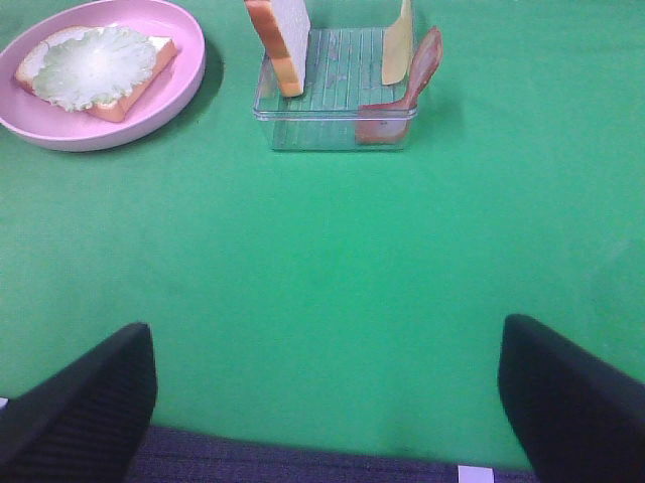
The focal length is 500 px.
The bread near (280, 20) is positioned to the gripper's left.
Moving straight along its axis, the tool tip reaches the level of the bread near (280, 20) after 35.1 centimeters.
